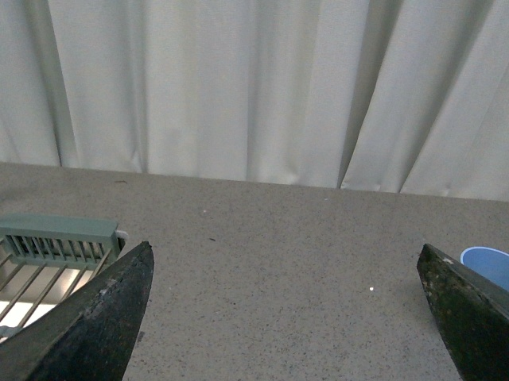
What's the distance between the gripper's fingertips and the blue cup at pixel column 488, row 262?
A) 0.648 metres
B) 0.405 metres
B
